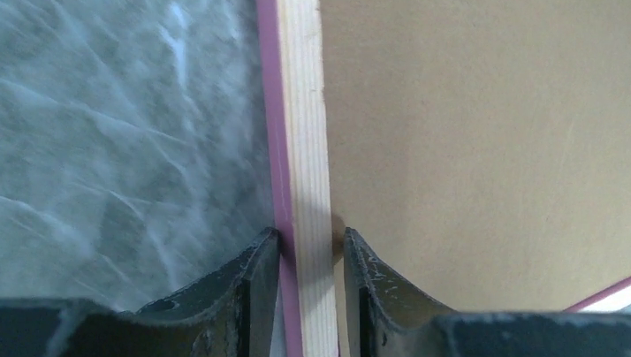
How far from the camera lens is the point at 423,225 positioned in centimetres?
18.3

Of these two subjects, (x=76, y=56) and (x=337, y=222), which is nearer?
(x=76, y=56)

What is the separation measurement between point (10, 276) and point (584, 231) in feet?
0.958

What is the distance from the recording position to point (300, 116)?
142mm

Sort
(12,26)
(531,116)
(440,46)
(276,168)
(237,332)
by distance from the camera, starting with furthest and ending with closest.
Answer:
(531,116)
(440,46)
(276,168)
(12,26)
(237,332)

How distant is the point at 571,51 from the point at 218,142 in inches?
7.55

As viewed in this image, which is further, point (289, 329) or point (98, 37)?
point (289, 329)

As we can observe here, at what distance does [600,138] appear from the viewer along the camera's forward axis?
225 mm

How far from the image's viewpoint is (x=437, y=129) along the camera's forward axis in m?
0.175

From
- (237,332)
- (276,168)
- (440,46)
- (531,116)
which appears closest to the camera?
(237,332)

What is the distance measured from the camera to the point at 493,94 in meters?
0.184

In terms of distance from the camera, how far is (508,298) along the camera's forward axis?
22.2 centimetres

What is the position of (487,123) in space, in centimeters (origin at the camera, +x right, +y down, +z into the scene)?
(8.5, -2.7, 18.6)

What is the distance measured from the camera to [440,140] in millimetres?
177

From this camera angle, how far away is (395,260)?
0.180m

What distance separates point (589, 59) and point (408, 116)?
4.97 inches

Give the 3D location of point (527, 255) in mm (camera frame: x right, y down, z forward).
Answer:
(125, 46, 218)

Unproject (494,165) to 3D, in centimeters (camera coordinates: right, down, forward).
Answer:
(9.2, -0.7, 19.3)

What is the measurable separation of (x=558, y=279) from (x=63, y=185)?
0.886ft

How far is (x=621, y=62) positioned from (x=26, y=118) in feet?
0.962

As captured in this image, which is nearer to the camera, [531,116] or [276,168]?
[276,168]

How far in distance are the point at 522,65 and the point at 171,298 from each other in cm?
19.0

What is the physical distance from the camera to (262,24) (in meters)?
0.138
